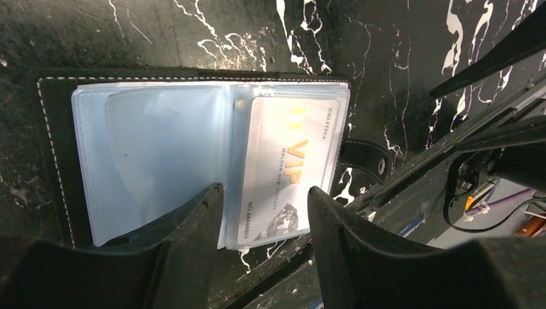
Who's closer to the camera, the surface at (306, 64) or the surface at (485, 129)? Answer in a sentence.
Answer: The surface at (306, 64) is the nearer one.
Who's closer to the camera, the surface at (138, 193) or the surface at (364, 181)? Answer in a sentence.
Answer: The surface at (138, 193) is the nearer one.
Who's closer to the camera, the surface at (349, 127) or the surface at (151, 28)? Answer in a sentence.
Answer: The surface at (151, 28) is the nearer one.
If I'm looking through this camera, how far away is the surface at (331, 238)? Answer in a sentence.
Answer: The surface at (331, 238) sits about 93 millimetres away.
